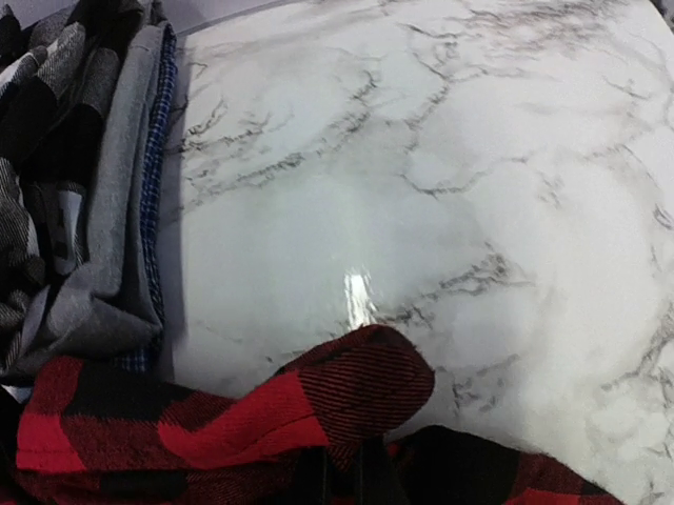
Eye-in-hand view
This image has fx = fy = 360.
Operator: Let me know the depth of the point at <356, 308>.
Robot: Approximately 13.4 centimetres.
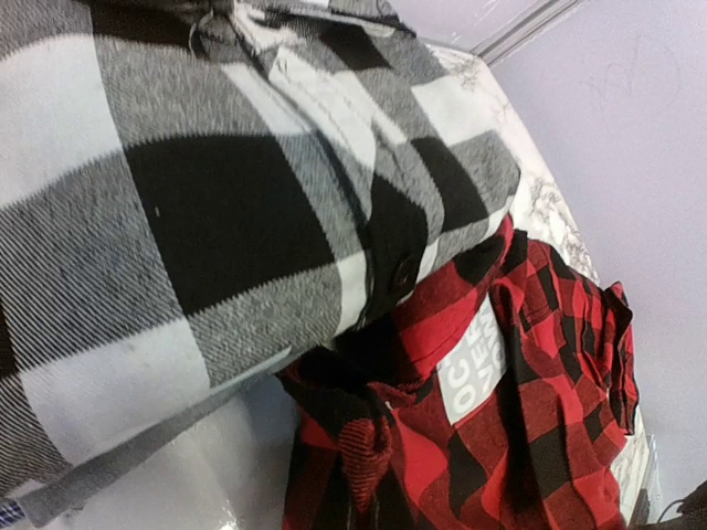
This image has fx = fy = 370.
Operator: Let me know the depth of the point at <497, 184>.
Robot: Approximately 15.9 centimetres.
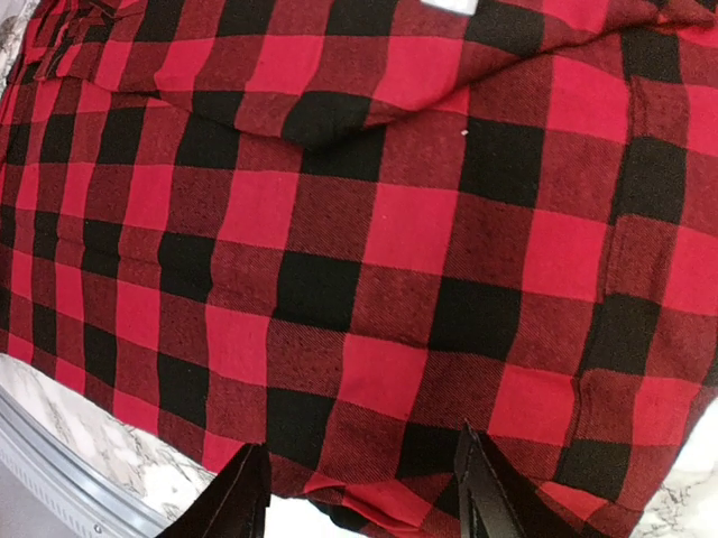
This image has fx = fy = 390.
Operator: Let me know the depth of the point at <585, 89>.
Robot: Approximately 14.6 centimetres.
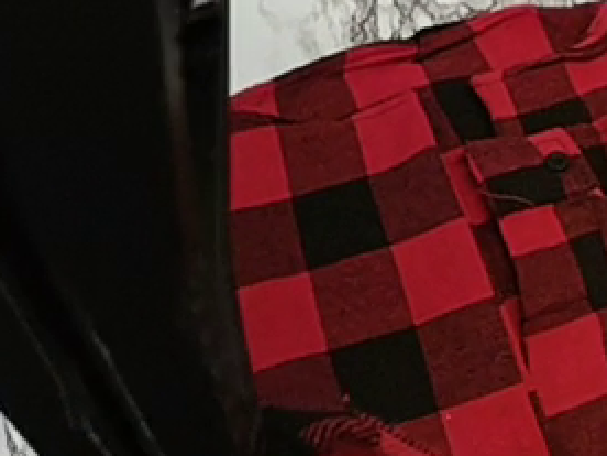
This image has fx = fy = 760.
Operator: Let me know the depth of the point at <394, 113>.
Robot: Approximately 37.0 centimetres.
